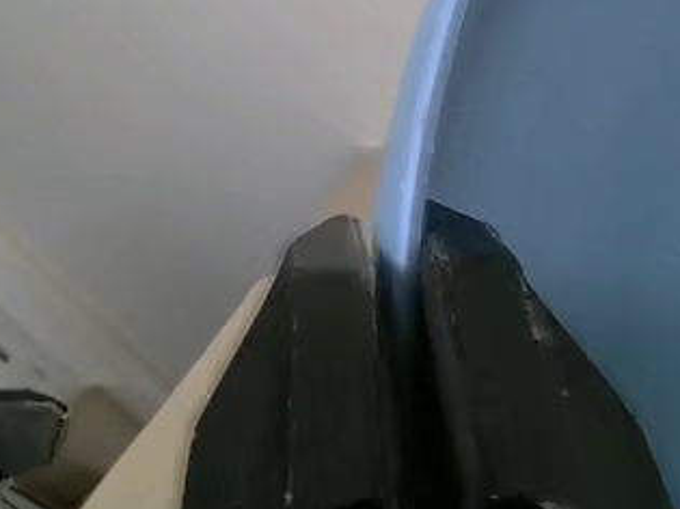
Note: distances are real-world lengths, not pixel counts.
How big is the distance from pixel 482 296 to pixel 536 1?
58 millimetres

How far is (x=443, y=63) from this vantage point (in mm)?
85

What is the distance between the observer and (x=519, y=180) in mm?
117

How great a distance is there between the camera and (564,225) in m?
0.12

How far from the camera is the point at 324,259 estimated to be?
0.08m

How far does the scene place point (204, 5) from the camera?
2.880 ft

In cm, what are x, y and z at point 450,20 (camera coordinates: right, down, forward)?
(1.1, -2.4, 8.5)

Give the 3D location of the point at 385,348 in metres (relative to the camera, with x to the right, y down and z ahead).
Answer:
(0.004, 0.008, 0.074)

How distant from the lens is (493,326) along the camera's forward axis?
0.07 m

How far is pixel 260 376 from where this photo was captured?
0.07 metres

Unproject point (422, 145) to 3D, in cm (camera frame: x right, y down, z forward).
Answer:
(0.8, -1.1, 8.4)

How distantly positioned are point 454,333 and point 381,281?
1.1 centimetres

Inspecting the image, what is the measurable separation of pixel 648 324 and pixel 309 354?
85 mm

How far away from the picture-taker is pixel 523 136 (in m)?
0.12

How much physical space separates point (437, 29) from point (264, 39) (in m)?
0.82

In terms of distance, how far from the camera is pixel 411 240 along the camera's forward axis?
81mm

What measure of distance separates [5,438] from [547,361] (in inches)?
9.03
